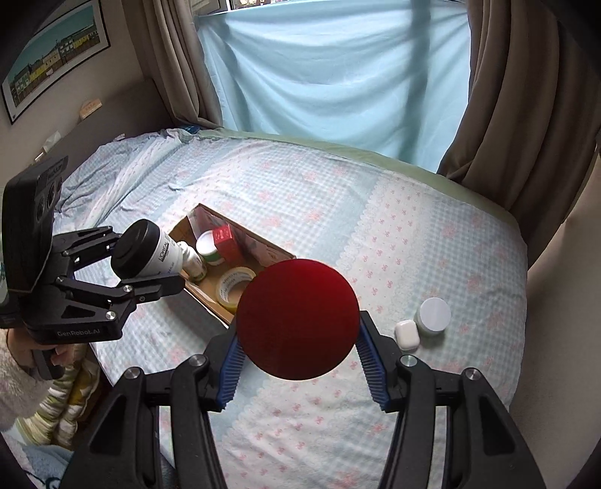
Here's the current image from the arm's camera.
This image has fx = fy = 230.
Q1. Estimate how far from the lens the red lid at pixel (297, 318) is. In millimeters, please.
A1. 94 mm.

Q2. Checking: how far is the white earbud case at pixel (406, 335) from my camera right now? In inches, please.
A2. 14.9 in.

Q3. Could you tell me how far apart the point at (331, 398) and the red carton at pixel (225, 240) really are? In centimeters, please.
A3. 36.3 cm.

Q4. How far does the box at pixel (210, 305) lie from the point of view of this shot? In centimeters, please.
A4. 38.3 cm.

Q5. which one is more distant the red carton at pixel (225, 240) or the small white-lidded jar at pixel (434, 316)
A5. The red carton.

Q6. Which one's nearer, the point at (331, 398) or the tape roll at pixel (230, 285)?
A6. The point at (331, 398).

